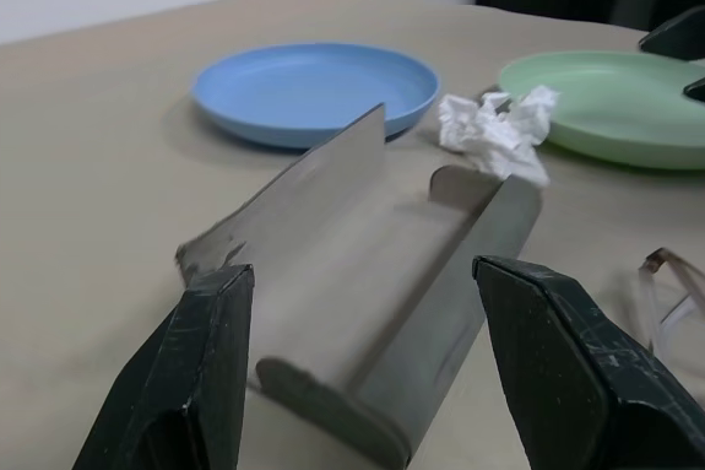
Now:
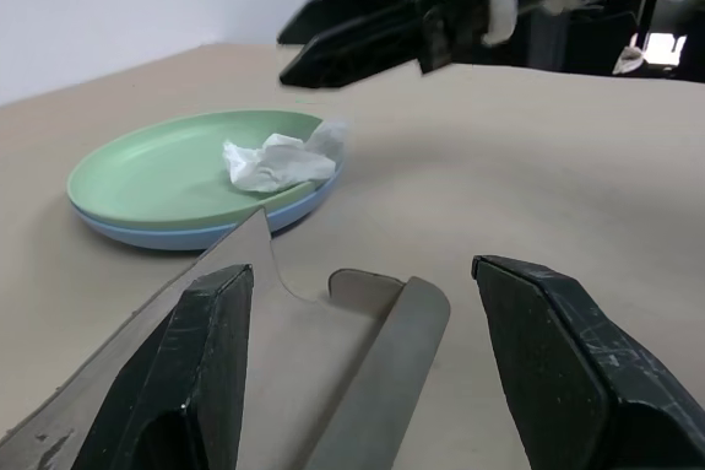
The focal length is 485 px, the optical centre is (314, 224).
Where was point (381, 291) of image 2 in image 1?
[479, 188]
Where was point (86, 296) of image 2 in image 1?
[211, 177]
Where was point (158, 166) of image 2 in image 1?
[262, 82]
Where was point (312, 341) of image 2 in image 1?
[413, 226]
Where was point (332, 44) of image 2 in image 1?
moved
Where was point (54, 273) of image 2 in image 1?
[181, 158]
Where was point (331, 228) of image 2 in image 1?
[426, 144]
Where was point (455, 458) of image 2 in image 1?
hidden
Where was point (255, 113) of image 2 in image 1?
[351, 43]
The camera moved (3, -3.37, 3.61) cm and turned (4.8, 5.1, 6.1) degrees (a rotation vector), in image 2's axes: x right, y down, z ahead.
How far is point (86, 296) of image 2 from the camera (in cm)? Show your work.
In image 1: (211, 177)
Lens distortion: small
With the camera's turn undone = (211, 177) rotated by (-4.8, -5.1, -6.1) degrees = (163, 231)
Disparity in x = 163 - 86 = 77 px
Pixels from centre = 163 - 314 = -151 px
Depth = (focal length · move right - pixels from centre · move ahead) / disparity = (485 · 3 - (-151) · 3.61) / 77 = (1455 - (-545.11)) / 77 = 2000.11 / 77 = 26.0 cm
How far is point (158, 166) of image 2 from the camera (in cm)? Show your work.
In image 1: (262, 82)
Lens distortion: small
With the camera's turn undone = (262, 82) rotated by (-4.8, -5.1, -6.1) degrees = (207, 132)
Disparity in x = 207 - 158 = 49 px
Pixels from centre = 207 - 314 = -107 px
Depth = (focal length · move right - pixels from centre · move ahead) / disparity = (485 · 3 - (-107) · 3.61) / 49 = (1455 - (-386.27)) / 49 = 1841.27 / 49 = 37.6 cm
